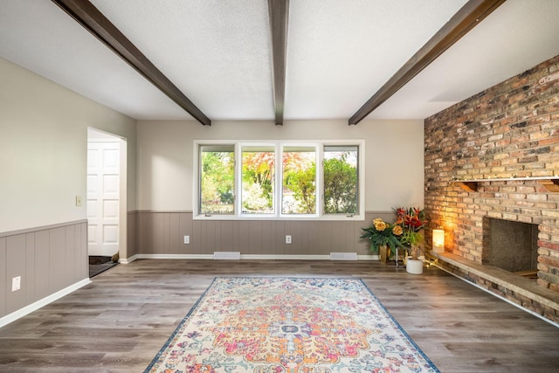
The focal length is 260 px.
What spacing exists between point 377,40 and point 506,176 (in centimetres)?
219

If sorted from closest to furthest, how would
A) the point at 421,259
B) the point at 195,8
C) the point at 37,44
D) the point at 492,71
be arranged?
the point at 195,8 < the point at 37,44 < the point at 492,71 < the point at 421,259

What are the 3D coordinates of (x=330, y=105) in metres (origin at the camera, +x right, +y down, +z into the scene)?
(0.75, -1.19, 3.76)

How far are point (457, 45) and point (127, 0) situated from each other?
2.54m

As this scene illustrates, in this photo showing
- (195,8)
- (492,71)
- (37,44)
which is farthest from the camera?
(492,71)

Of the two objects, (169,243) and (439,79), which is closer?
(439,79)

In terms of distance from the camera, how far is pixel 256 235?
4605 mm

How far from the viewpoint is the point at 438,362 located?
192 cm

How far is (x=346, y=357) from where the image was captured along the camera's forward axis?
1.96 m

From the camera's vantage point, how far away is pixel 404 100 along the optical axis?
3.53 m

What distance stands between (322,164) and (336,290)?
2.23 m

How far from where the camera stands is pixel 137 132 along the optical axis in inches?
183

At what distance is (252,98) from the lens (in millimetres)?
3455

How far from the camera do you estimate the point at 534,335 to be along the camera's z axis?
88.5 inches

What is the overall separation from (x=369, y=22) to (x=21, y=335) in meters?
3.87

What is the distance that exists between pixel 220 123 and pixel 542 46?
4.13 meters

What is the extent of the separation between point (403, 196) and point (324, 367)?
349 centimetres

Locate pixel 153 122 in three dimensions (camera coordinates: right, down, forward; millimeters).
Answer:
(-2287, -1155, 4645)

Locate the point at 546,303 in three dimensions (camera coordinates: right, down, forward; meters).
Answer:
(2.33, 1.02, 2.23)

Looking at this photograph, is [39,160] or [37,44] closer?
[37,44]

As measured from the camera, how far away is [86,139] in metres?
3.47

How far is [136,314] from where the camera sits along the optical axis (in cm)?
259

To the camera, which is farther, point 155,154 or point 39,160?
point 155,154
